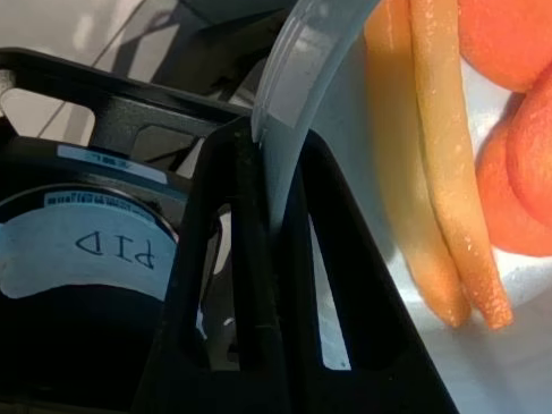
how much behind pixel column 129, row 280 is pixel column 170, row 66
about 55.4 centimeters
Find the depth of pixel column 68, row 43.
about 75.4 centimeters
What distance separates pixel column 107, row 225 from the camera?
about 24.3 centimeters
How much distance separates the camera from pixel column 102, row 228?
about 24.1 centimeters
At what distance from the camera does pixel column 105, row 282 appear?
about 22.5 centimeters
